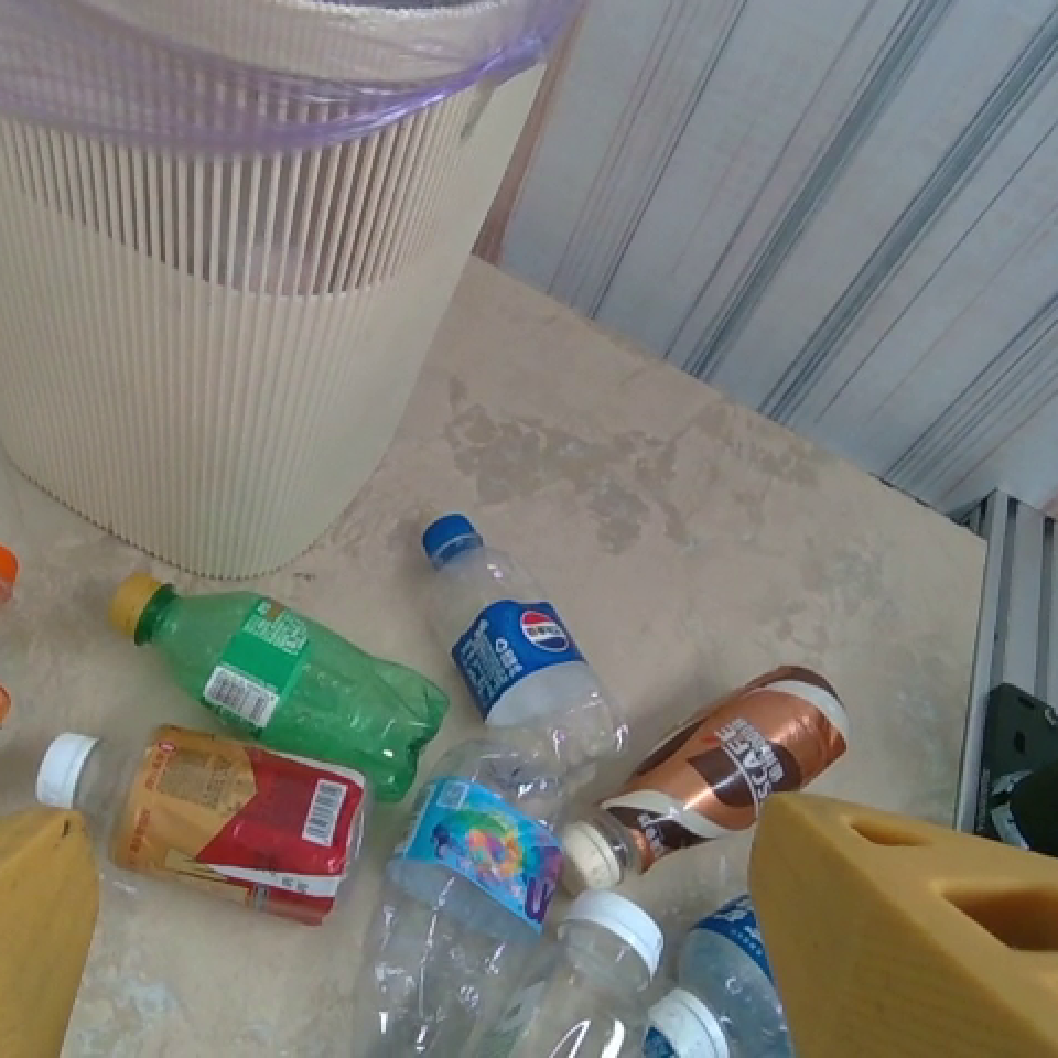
Placing a thin print of this photo face up on a lightbox and looking down, which side would the brown bottle at 765,739 appear on: left or right?
right

If you stood in front of the camera looking at it, would the green bottle at 281,677 be on your left?
no

Which direction, left or right in the image, do you nudge the blue-capped bottle at 527,673 to move it nearer the brown bottle at 765,739?
right

An arrow drawn on the photo from the green bottle at 281,677 to the blue-capped bottle at 527,673 points which way horizontally, right or left?
right

